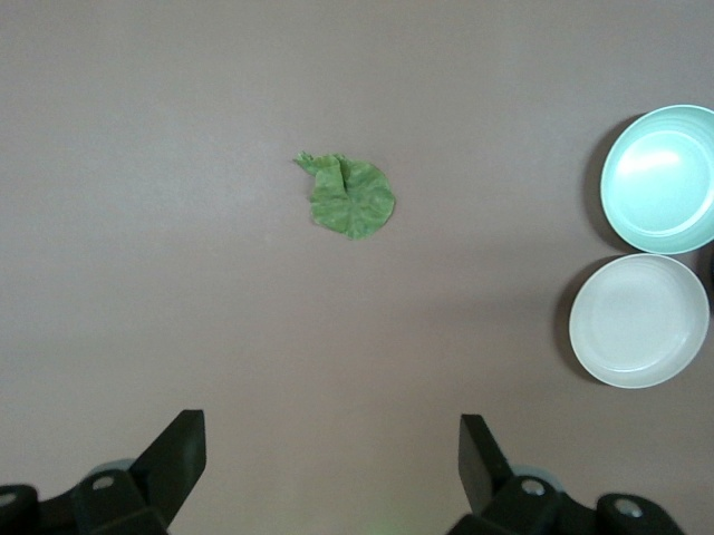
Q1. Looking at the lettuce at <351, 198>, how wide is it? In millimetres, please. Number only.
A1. 112

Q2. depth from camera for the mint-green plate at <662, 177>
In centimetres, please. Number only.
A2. 59.6

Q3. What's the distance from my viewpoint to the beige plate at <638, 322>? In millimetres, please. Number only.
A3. 625

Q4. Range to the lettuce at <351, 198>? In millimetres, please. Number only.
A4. 596

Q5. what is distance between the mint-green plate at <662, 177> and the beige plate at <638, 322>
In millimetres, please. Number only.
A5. 208

